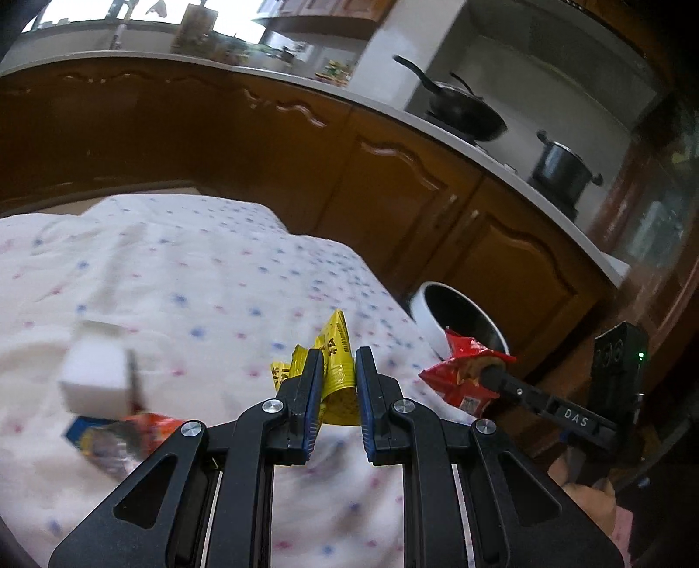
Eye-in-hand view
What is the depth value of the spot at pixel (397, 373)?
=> Roughly 29.4 centimetres from the viewpoint.
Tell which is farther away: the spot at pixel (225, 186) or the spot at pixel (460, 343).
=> The spot at pixel (225, 186) is more distant.
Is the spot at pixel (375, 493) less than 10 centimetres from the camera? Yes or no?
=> no
